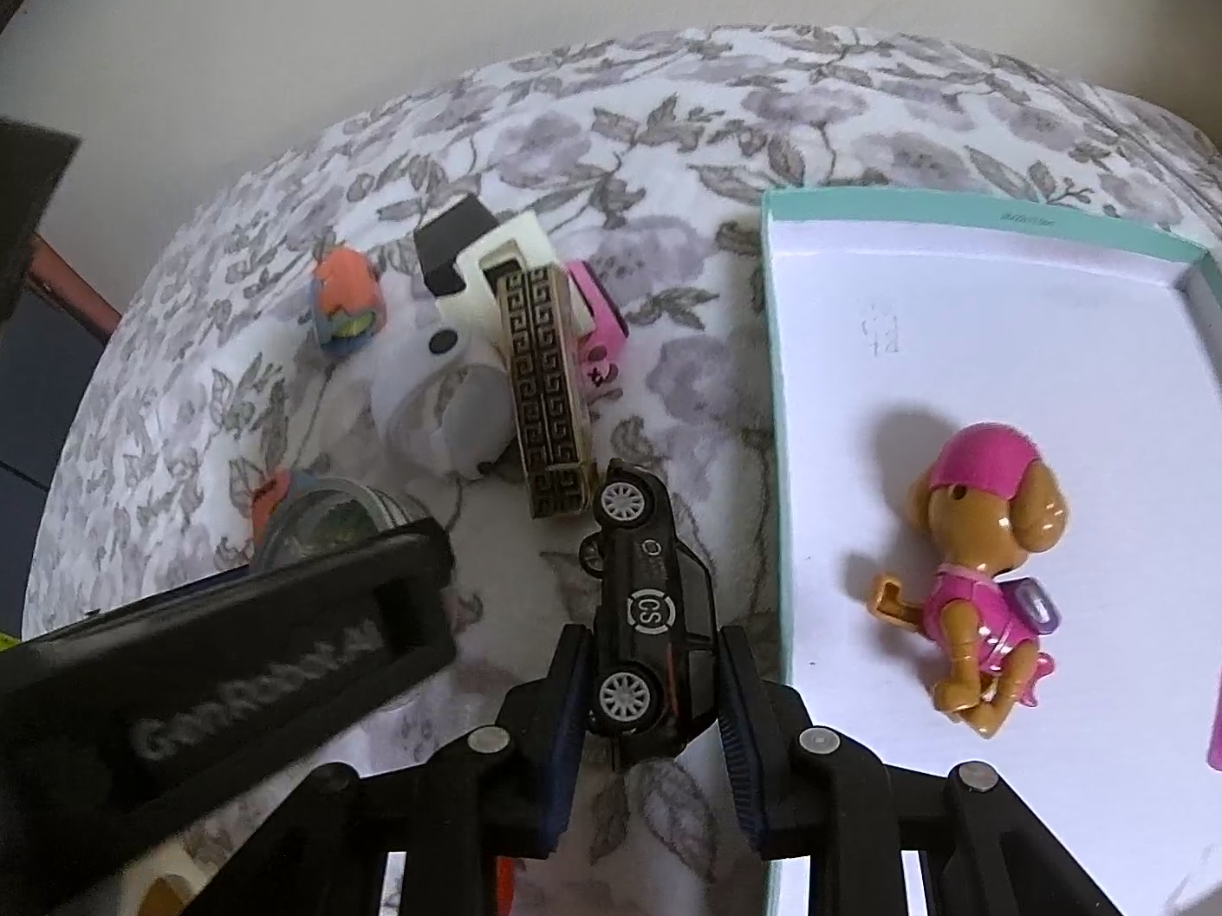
dist the tray near x=923, y=313 to the pink toy near x=601, y=348 (millimetres)? -> 119
real length of the black toy car near x=653, y=622 (millimetres)? -> 64
Give the depth of the black toy car near x=653, y=622 relative to the camera. (in millimetres) -> 108
